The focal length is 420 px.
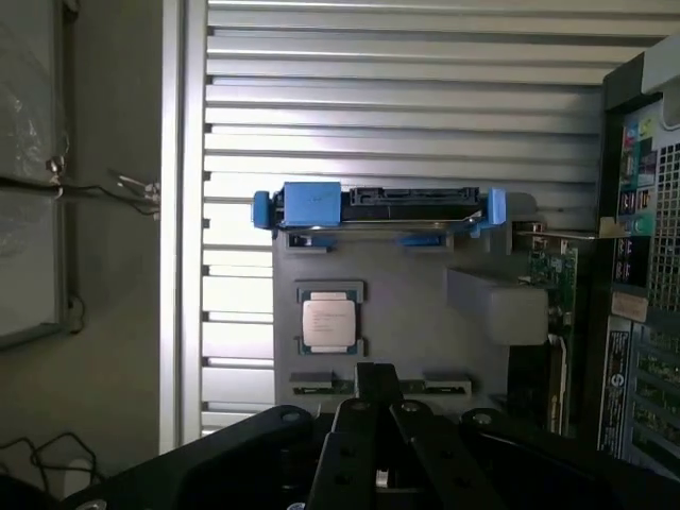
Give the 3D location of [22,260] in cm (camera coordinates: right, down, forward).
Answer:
(-79.9, 0.2, 104.5)

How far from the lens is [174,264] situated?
1.164 feet

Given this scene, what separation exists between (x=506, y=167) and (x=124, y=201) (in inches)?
21.21

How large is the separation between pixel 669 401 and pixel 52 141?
1.30 metres

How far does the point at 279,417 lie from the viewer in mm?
104

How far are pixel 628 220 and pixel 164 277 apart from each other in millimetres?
374

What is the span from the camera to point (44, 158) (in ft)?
3.41

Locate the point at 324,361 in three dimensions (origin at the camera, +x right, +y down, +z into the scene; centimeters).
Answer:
(-1.2, 8.5, 34.9)

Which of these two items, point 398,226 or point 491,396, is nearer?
point 398,226

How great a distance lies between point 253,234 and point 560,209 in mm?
259

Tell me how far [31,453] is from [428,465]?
1.56 metres

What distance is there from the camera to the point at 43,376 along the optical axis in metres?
1.21

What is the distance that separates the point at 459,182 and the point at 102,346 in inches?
46.93

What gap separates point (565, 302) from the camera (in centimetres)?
27.3

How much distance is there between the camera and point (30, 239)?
1.05m

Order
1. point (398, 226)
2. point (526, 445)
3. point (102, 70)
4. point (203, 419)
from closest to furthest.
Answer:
point (526, 445) → point (398, 226) → point (203, 419) → point (102, 70)

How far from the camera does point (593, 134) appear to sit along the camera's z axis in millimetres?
344

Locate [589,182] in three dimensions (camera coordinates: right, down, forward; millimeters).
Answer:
(209, -65, 347)

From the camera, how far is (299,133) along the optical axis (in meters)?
0.35

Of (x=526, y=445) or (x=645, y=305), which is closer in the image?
(x=526, y=445)

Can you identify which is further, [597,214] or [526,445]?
[597,214]

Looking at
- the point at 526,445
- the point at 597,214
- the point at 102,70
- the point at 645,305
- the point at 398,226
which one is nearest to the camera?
the point at 526,445

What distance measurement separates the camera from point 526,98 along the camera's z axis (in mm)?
343
